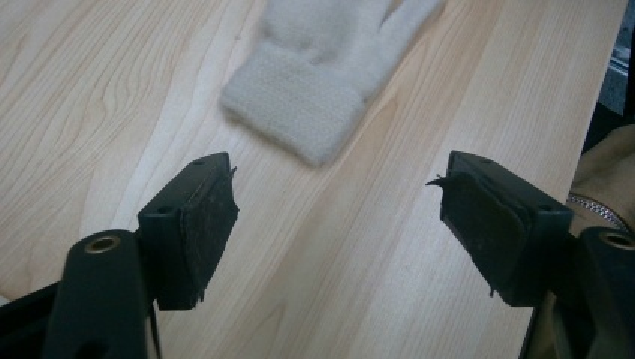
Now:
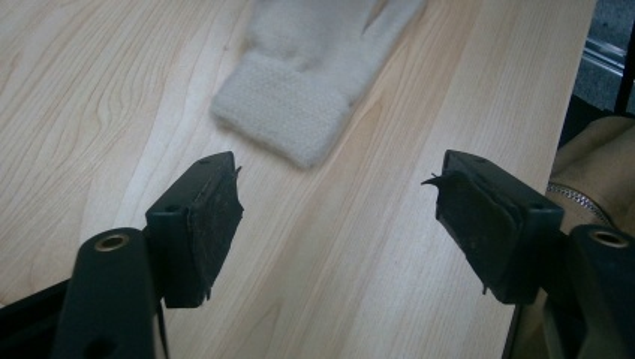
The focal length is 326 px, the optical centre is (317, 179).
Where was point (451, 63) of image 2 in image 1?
[471, 61]
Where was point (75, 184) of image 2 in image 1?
[78, 173]
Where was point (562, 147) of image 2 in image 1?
[583, 154]
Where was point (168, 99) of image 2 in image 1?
[176, 88]
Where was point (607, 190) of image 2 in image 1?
[632, 204]
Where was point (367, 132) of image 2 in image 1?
[381, 130]
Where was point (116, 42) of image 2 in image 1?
[124, 28]
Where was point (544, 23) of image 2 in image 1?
[571, 22]
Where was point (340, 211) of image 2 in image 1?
[350, 212]
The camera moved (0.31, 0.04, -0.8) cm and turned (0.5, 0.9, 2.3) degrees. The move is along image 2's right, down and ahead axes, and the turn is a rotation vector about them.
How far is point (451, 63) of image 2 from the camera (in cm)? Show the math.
Match in image 1: (471, 61)
Lens distortion: small
Corrected for the turn = (471, 61) rotated by (-0.5, -0.9, -2.3) degrees = (460, 59)
Disparity in x = 460 - 451 = 9 px, too small to triangulate
Depth ~ 23.1 cm
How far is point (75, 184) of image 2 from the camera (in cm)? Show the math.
Match in image 1: (78, 173)
Lens distortion: small
Corrected for the turn = (78, 173) rotated by (-0.5, -0.9, -2.3) degrees = (70, 186)
Disparity in x = 70 - 75 = -5 px, too small to triangulate
Depth ~ 19.4 cm
